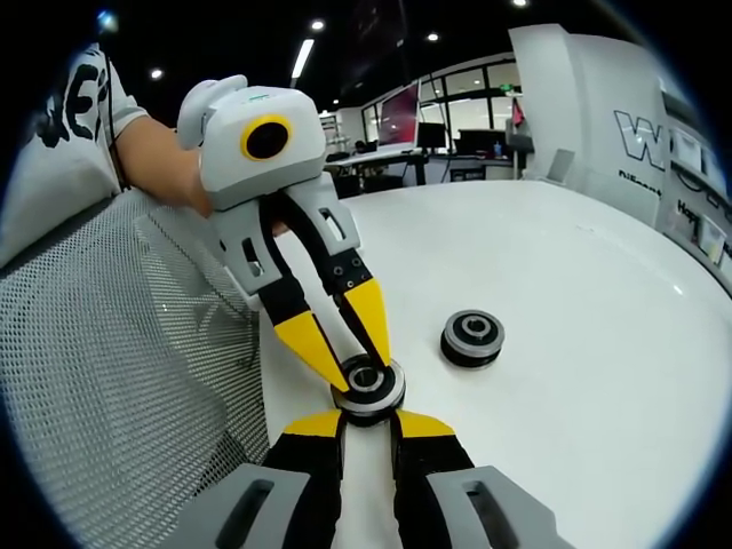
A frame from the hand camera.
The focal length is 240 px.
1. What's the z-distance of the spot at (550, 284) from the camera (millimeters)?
Looks like 208 mm.
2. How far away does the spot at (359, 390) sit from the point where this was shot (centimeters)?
About 12.2 cm from the camera.
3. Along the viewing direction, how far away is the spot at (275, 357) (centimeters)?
Approximately 17.3 cm.
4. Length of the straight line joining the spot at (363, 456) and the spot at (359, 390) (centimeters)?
I get 3.8 cm.
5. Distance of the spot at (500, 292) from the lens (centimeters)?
The depth is 20.9 cm.
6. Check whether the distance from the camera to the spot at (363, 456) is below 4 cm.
no
